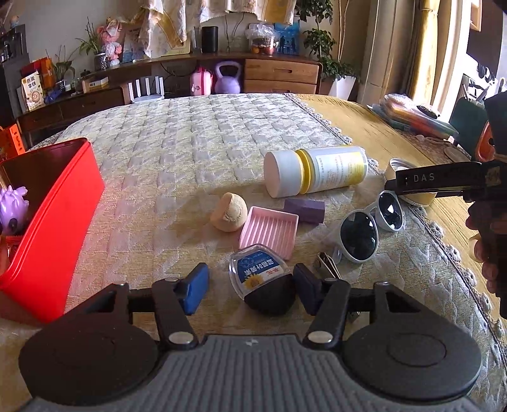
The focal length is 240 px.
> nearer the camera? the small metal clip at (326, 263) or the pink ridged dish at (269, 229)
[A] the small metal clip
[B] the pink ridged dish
[A] the small metal clip
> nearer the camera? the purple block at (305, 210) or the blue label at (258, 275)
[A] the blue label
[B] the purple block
[A] the blue label
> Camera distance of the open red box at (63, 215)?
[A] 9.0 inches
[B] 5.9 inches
[B] 5.9 inches
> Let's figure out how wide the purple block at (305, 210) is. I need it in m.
0.021 meters
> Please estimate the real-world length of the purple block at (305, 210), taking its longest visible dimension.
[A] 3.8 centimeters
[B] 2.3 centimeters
[A] 3.8 centimeters
